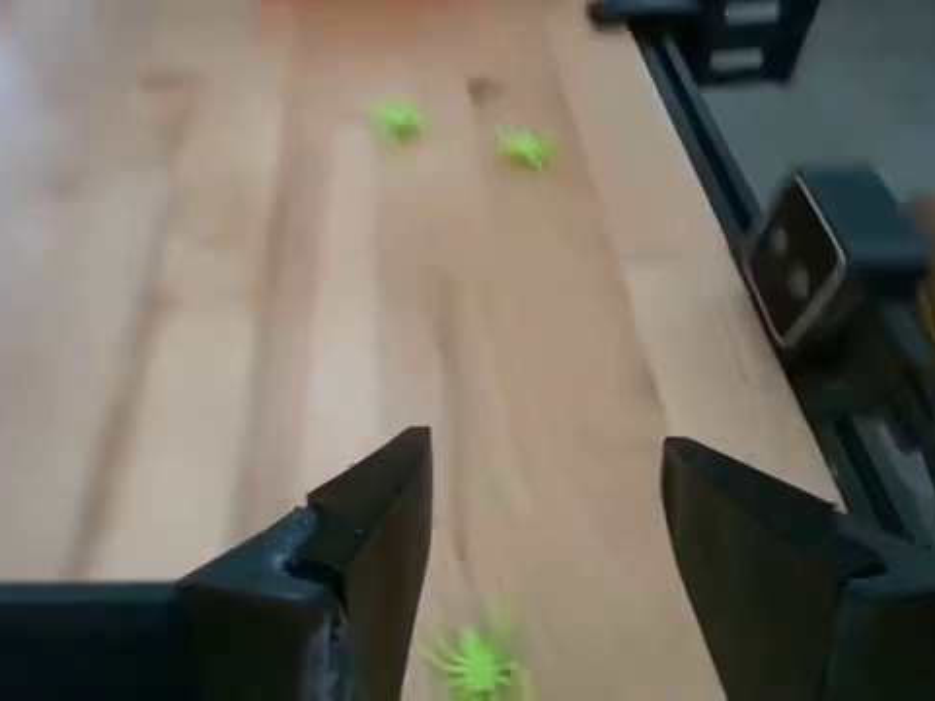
In a mirrored, selfie-style preview of this shot, which way from the lime-green trinket at (476,664) is the black frame rail at (713,178): left or right?
left
If a line-scan sensor read this frame column by column starting from the right edge, which would it capture first, the black frame rail at (713,178) or the lime-green trinket at (476,664)?
the black frame rail
With a gradient filter shading the upper part of the frame, which of the lime-green trinket at (476,664) or the black frame rail at (713,178) receives heavier shading?
the black frame rail
Suppose the picture is drawn on a screen starting at its top row. Which shows up first, the lime-green trinket at (476,664) or the black frame rail at (713,178)?
the black frame rail
